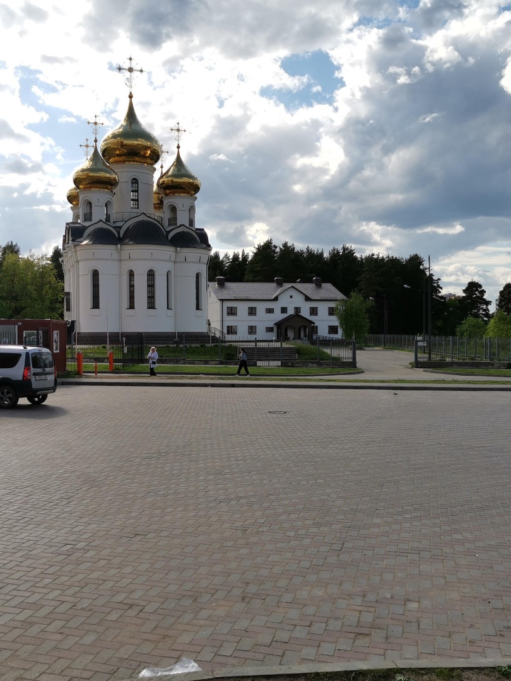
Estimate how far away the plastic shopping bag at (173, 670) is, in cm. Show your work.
Edge pixels: (138, 677), (201, 668)
Real span: about 40.0 cm
Span in the image = sqrt((201 - 138)^2 + (677 - 668)^2) = 64 px
Focal length: about 640 px
Distance from the camera = focal length * real span / span in the image = 640 * 40.0 / 64 = 400.0 cm
